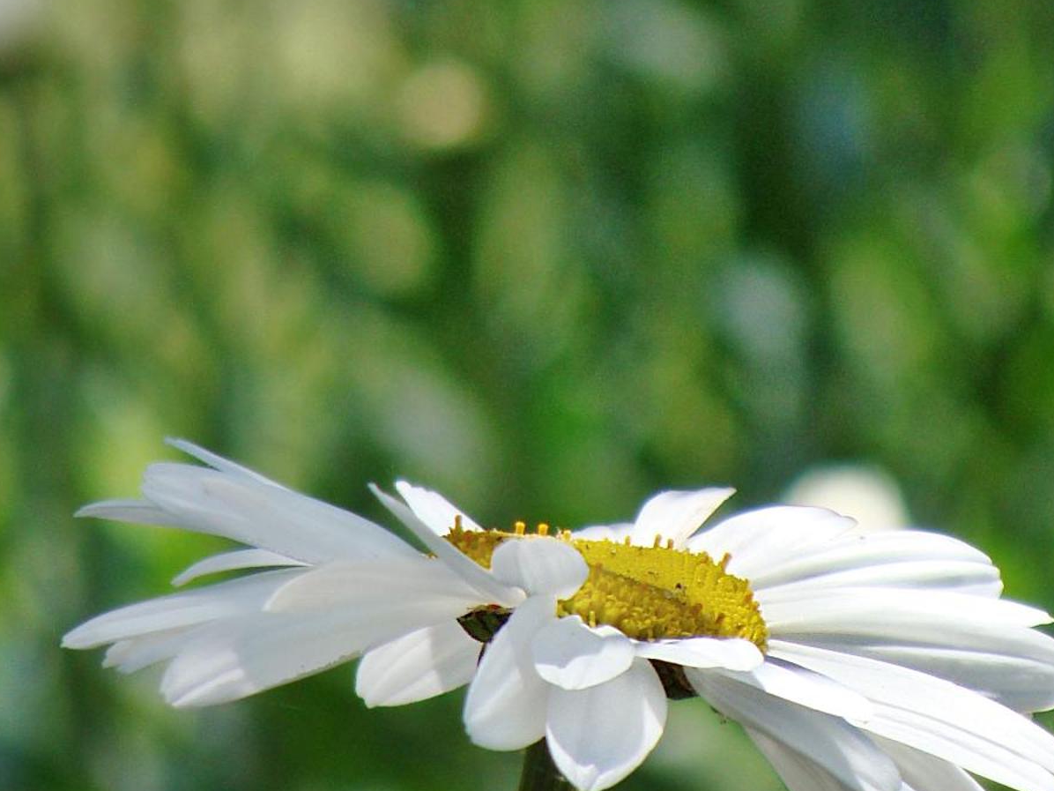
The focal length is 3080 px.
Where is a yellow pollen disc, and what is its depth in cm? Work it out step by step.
Position in the image: (644, 585)
Edges: (450, 535), (764, 623)
Apparent size = sqrt((764 - 450)**2 + (623 - 535)**2) = 326 px
True size ~ 2.4 cm
Depth = focal length * true size / apparent size = 3080 * 2.4 / 326 = 22.7 cm
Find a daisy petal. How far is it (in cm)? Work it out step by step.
Position in the image: (269, 652)
Edges: (161, 680), (403, 618)
Apparent size = sqrt((403 - 161)**2 + (680 - 618)**2) = 250 px
True size ~ 1.7 cm
Depth = focal length * true size / apparent size = 3080 * 1.7 / 250 = 20.9 cm
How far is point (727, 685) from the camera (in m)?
0.217
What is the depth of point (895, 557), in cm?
24.6
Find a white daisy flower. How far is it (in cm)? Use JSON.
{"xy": [637, 643], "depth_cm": 21.7}
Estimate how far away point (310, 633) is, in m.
0.212
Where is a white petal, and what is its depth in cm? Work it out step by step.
Position in the image: (251, 512)
Edges: (82, 509), (410, 548)
Apparent size = sqrt((410 - 82)**2 + (548 - 509)**2) = 330 px
True size ~ 2.3 cm
Depth = focal length * true size / apparent size = 3080 * 2.3 / 330 = 21.5 cm
